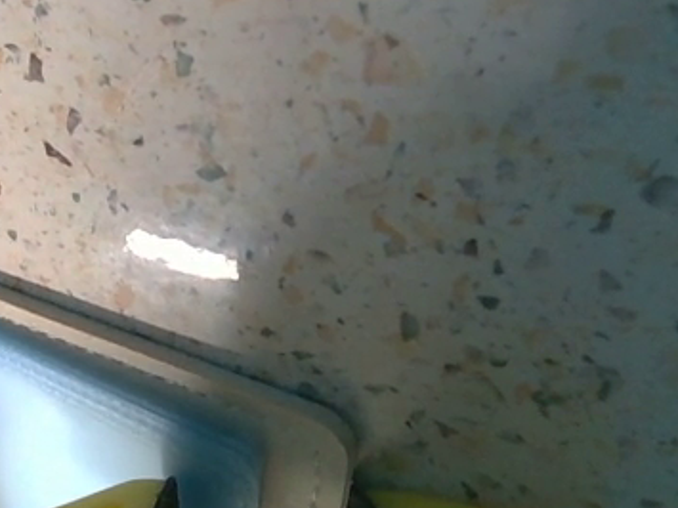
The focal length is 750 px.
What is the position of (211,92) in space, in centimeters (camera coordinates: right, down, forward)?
(-1.3, -1.7, 7.5)

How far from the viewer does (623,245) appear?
0.07m

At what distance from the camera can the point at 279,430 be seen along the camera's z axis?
87mm

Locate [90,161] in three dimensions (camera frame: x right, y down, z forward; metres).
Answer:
(-0.029, -0.011, 0.084)

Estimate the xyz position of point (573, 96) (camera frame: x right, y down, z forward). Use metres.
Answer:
(0.019, -0.013, 0.064)

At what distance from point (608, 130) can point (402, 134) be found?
1.8cm

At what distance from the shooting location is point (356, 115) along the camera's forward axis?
0.07 metres

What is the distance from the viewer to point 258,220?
80mm

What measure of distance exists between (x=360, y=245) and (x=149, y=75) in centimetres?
2.8

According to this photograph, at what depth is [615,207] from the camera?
67 mm

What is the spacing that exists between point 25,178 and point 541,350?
0.205 ft

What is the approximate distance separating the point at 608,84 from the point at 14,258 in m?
0.07

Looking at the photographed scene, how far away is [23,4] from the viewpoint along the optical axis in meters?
0.08

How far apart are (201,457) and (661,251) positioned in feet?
0.18

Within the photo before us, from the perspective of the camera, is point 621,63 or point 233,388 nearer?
point 621,63

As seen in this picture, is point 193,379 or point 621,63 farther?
point 193,379

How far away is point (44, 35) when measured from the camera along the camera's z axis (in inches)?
3.12

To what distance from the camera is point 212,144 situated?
0.255 ft

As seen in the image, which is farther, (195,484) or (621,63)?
(195,484)

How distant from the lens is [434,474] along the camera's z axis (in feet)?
0.28
